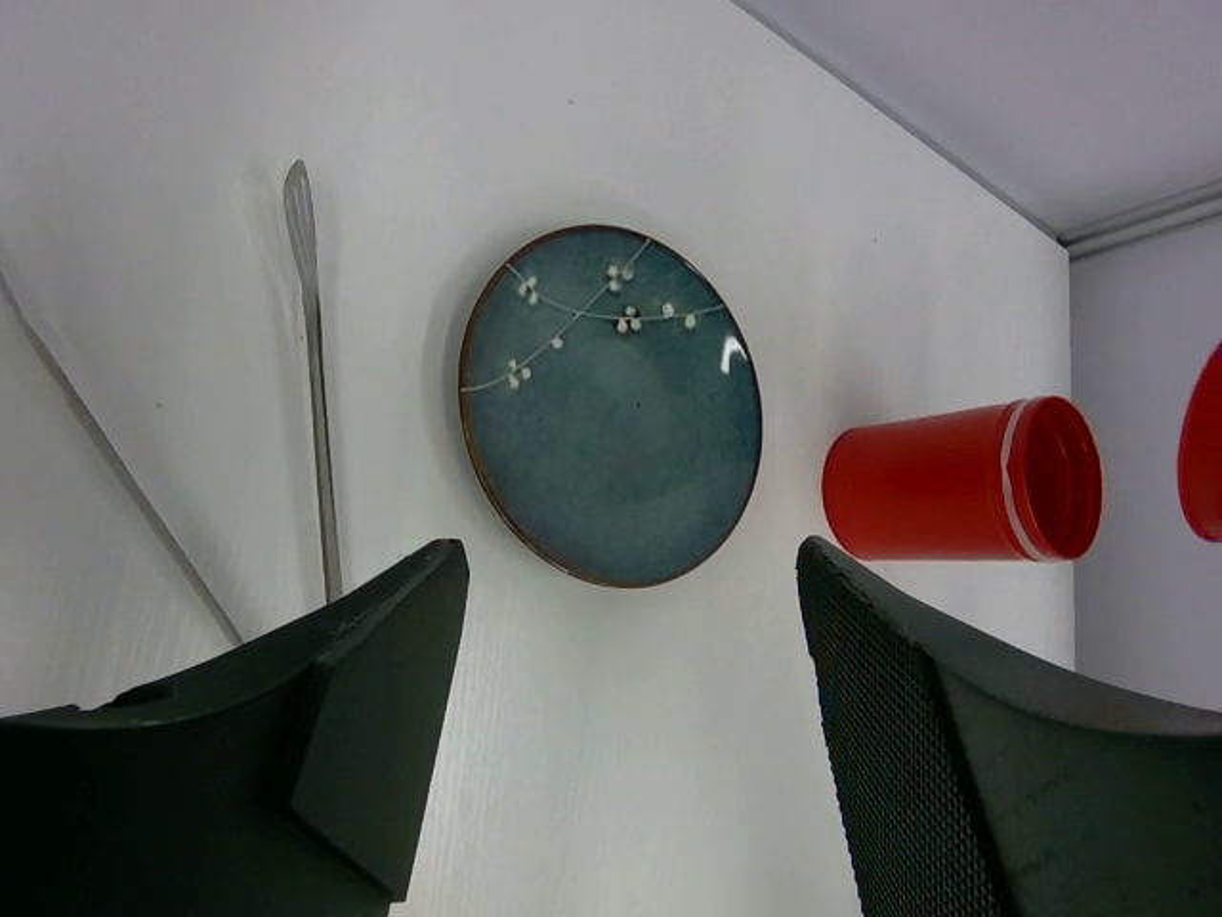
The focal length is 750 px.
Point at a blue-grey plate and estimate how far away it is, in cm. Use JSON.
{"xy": [608, 390], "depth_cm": 44.9}
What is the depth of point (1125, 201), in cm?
80.2
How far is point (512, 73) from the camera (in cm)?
44.4
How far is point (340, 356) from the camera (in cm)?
36.8
